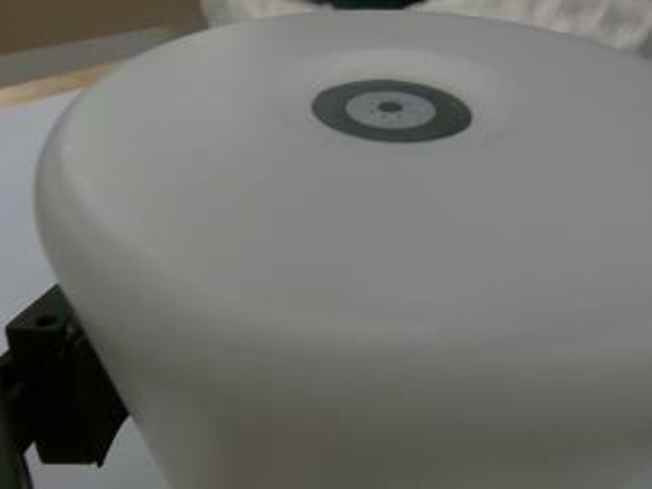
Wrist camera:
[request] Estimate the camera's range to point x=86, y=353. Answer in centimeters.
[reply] 8.0
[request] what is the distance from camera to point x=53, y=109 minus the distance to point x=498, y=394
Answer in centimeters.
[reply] 28.3
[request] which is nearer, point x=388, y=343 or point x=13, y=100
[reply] point x=388, y=343
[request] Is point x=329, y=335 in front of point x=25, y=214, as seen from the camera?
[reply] yes
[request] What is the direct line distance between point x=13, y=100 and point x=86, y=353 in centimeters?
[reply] 40.9
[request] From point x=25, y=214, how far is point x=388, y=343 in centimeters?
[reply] 25.9
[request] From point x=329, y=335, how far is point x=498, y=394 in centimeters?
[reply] 2.1
